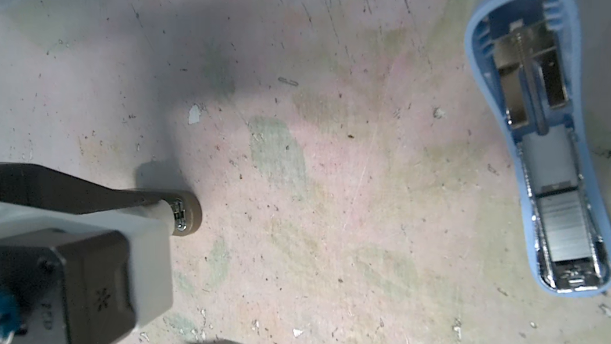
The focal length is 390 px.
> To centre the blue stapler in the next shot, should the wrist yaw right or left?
right
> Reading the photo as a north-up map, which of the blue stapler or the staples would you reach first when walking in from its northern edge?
the blue stapler
